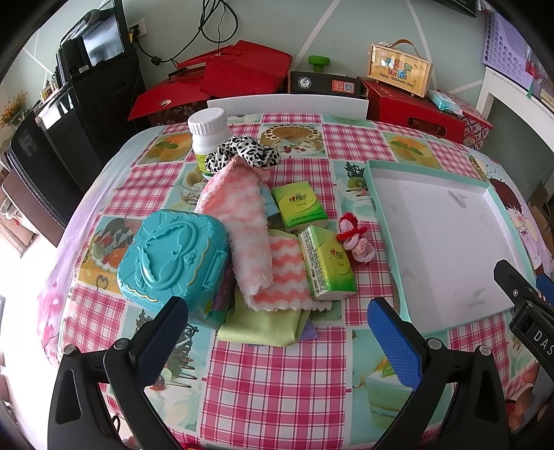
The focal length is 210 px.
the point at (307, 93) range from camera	41.2 cm
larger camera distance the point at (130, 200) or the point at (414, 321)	the point at (130, 200)
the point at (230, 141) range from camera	21.3 cm
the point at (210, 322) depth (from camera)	15.4 cm
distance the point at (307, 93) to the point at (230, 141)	33.1 cm
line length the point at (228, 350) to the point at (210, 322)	4.0 cm
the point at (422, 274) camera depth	19.3 cm
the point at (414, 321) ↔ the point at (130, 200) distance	42.1 cm
